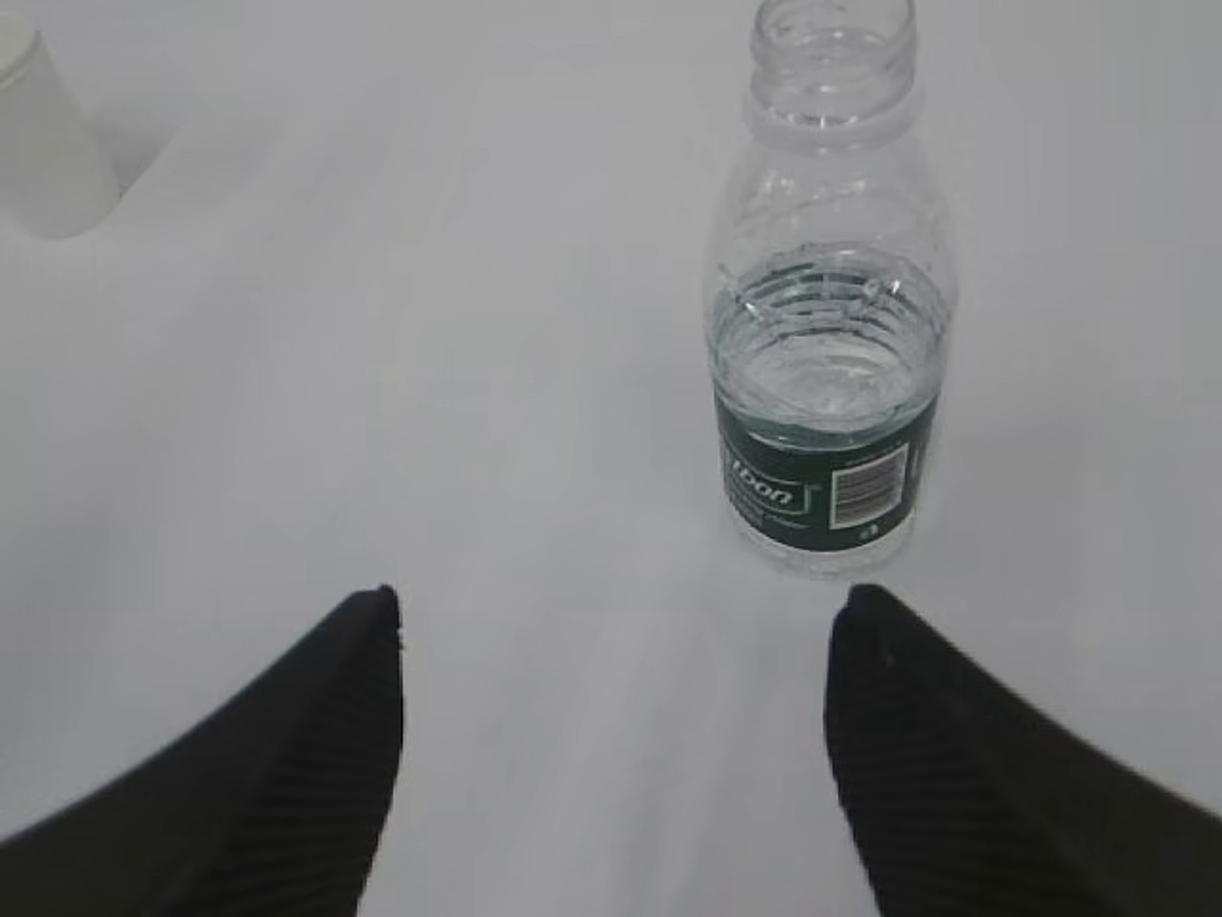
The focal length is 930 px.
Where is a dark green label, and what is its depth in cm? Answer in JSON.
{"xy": [816, 501], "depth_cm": 24.5}
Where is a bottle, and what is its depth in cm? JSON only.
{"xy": [833, 291], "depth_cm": 20.5}
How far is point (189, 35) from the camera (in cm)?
54.4
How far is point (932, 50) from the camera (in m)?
0.43
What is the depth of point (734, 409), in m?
0.23
